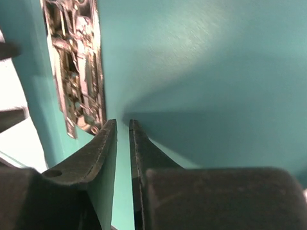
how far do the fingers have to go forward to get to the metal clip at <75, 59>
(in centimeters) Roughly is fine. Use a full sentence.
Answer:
Projected onto the approach axis, the distance from the fingertips to the metal clip at <75, 59> comes to 3 centimeters.
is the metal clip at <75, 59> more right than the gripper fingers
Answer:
no
